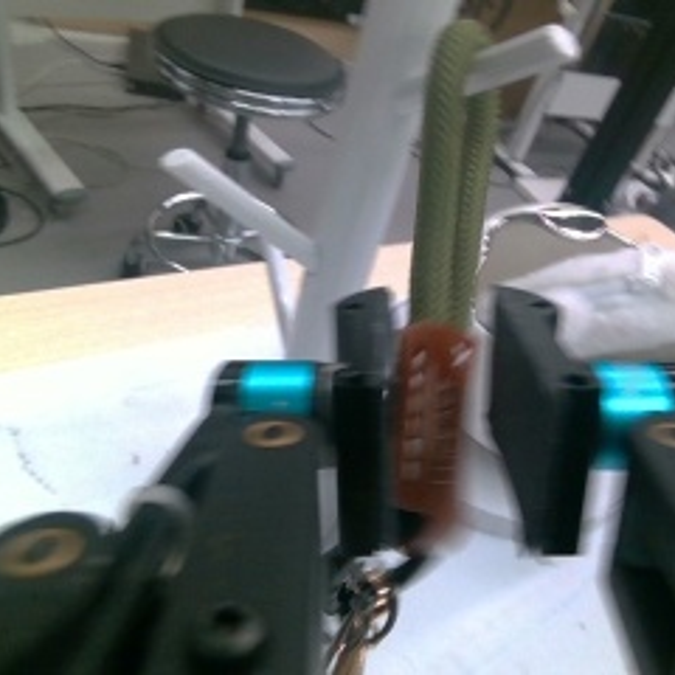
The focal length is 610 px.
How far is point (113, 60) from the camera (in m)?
1.948
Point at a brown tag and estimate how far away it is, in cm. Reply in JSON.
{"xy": [426, 423], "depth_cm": 9.7}
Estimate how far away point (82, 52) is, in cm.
192.9
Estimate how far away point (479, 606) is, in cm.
26.0
